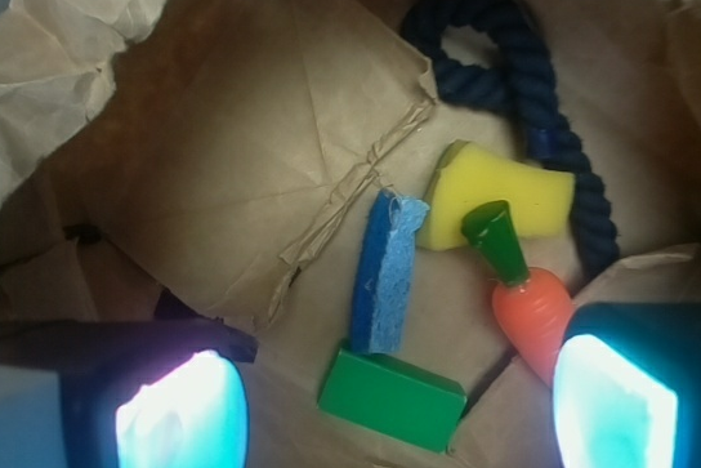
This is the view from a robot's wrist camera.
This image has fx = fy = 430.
Operator: How much is the distance from the orange carrot at (530,320) to the green block at (393,400)? Roughly is fine.
Robot: 7 cm.
Operator: The blue sponge — how wide is it in reality? Roughly is fine.
Robot: 2 cm.
Operator: Distance of the green block from the lens? Roughly is fine.
Robot: 18 cm.
Operator: length the blue sponge please
Roughly is fine.
Robot: 6 cm.
